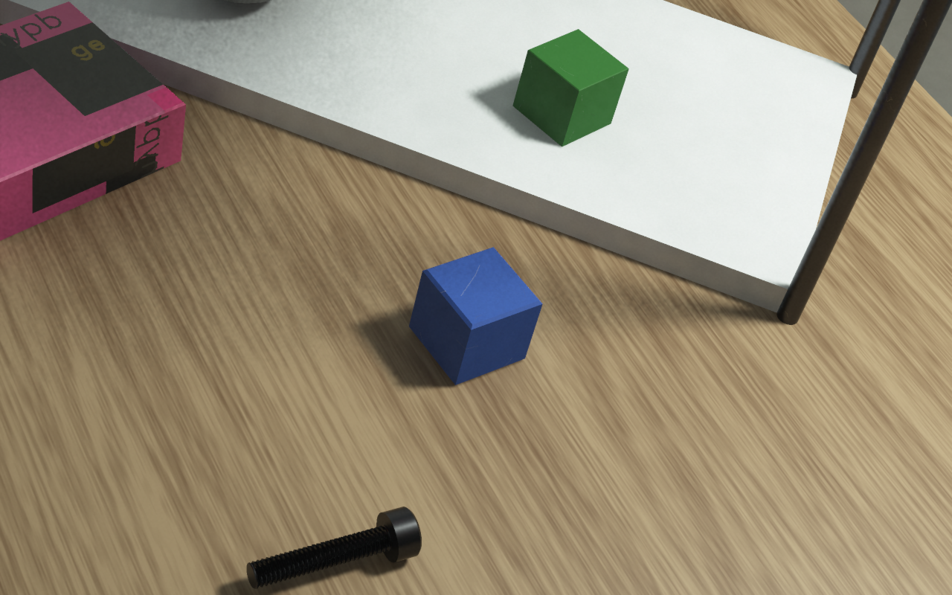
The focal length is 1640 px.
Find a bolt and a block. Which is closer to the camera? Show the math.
Bolt: at (384, 538), depth ≈ 48.1 cm
Block: at (570, 87), depth ≈ 60.6 cm
Depths: 48.1 < 60.6
Closer: bolt
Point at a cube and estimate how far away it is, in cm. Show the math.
Position in the image: (474, 314)
Edges: (437, 266), (513, 362)
Size in the image = √((513 − 437)² + (362 − 266)²) = 122 px
Real size ≈ 4.3 cm
Depth = focal length × real size / size in the image = 1640 × 4.3 / 122 = 57.8 cm
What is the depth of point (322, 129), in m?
0.612
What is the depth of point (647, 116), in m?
0.647
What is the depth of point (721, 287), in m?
0.600
